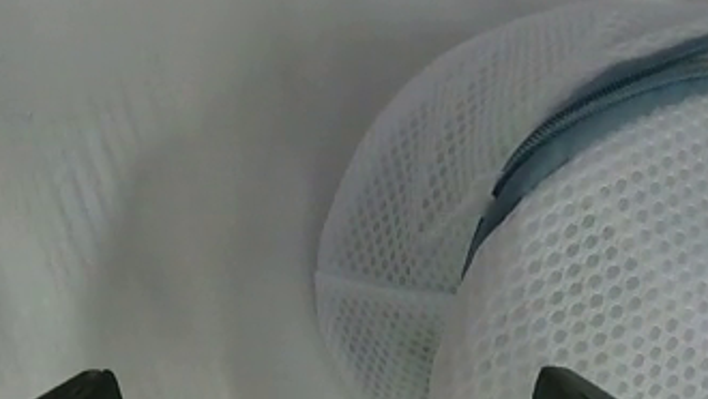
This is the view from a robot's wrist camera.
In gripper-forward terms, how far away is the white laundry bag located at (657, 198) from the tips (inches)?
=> 2.0 in
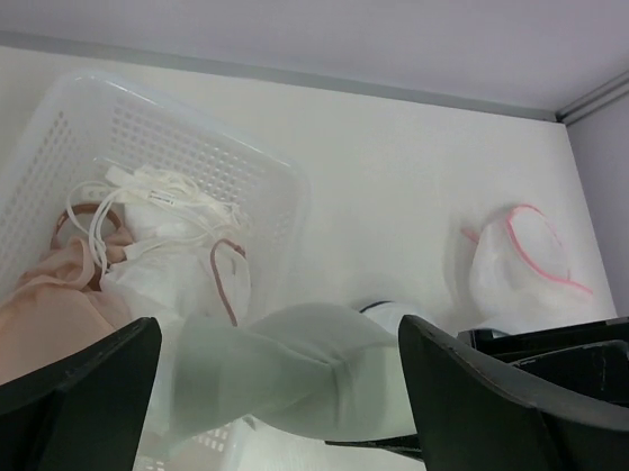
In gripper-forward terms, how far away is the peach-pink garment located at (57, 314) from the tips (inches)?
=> 5.0 in
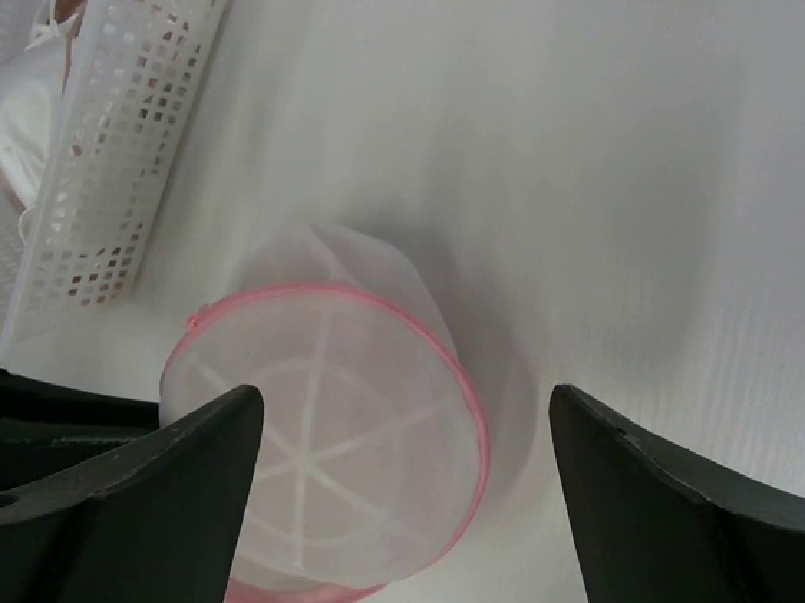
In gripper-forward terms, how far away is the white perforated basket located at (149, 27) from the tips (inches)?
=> 10.9 in
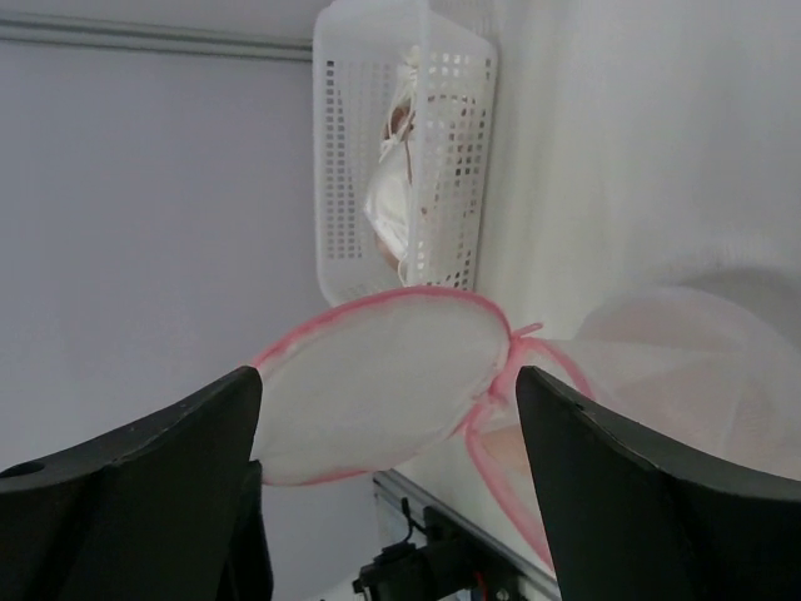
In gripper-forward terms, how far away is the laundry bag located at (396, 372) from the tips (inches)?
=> 1.9 in
